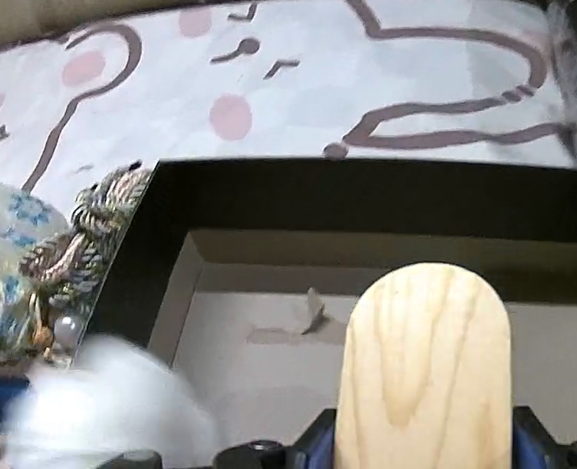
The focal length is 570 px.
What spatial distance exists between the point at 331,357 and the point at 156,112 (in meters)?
0.229

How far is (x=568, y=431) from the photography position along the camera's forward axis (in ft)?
0.647

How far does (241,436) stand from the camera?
0.231 meters

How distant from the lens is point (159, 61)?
43.0cm

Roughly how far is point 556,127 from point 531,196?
4.61 inches

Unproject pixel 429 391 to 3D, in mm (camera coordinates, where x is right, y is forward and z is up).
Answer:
(31, 121, -35)

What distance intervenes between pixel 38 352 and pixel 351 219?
0.176 meters

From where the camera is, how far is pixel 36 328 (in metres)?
0.268

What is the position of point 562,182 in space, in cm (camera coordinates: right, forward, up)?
(10.7, 20.8, 2.2)

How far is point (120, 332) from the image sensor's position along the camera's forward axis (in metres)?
0.216

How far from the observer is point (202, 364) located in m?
0.256

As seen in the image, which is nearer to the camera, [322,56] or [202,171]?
[202,171]

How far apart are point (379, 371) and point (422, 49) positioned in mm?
302

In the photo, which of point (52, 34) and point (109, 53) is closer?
point (109, 53)

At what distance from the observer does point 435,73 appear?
0.358 meters

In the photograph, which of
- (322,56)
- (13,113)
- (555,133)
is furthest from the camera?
(13,113)

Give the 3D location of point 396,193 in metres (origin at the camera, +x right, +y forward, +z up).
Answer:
(0.044, 0.233, 0.017)

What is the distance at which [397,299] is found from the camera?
0.136 m

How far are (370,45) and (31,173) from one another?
25.5 centimetres

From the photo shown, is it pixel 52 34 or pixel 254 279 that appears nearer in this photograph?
pixel 254 279

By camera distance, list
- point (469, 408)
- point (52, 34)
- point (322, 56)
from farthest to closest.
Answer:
point (52, 34) → point (322, 56) → point (469, 408)

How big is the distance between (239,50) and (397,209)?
23.3 centimetres

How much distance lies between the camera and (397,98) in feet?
1.140
